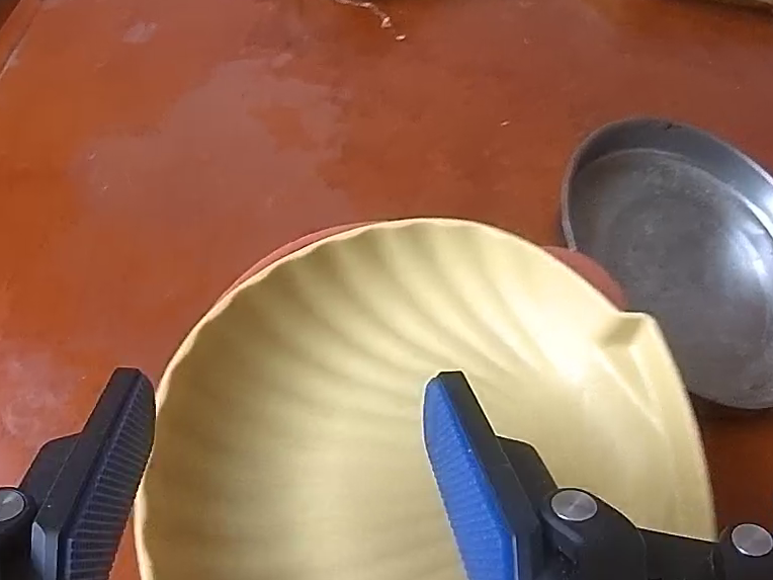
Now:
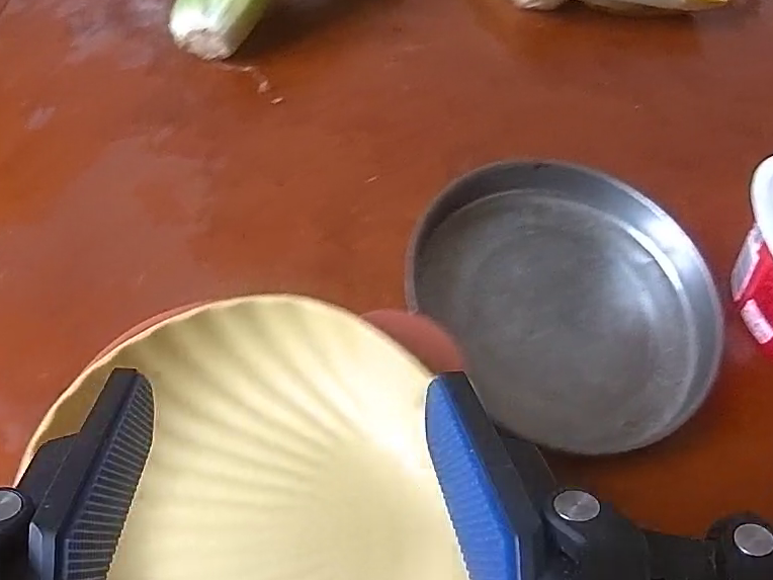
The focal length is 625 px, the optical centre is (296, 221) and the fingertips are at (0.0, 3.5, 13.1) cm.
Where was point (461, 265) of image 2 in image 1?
[598, 217]
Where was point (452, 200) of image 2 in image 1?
[594, 149]
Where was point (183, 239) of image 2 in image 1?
[313, 164]
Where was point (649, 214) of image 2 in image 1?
[766, 186]
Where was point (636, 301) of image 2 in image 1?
[753, 270]
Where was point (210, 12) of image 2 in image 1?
out of view
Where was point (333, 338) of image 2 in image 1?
[508, 267]
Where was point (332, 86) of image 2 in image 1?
[452, 30]
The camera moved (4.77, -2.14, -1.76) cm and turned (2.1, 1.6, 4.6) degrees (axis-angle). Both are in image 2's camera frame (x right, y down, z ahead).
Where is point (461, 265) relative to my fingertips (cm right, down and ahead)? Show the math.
Same point in image 1: (598, 217)
Lens distortion: too large to triangulate
Estimated depth: about 25.4 cm
Right of the camera: about 6.9 cm
Down from the camera: about 1.9 cm
From the fingertips = (right, down, depth) - fingertips = (6.9, 1.9, 25.4) - (0.0, 3.5, 13.1) = (6.9, -1.6, 12.3) cm
Between the fingers? no
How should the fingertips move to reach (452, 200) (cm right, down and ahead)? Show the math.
Same point in image 1: (594, 149)
Lens distortion: too large to triangulate
Estimated depth: about 25.9 cm
Right of the camera = (x - centre x) * depth / focal length = (452 - 296) * 25.9 / 625 = 6.5 cm
Down from the camera = (y - centre y) * depth / focal length = (200 - 221) * 25.9 / 625 = -0.9 cm
From the fingertips = (right, down, depth) - fingertips = (6.5, -0.9, 25.9) - (0.0, 3.5, 13.1) = (6.5, -4.4, 12.8) cm
Between the fingers? no
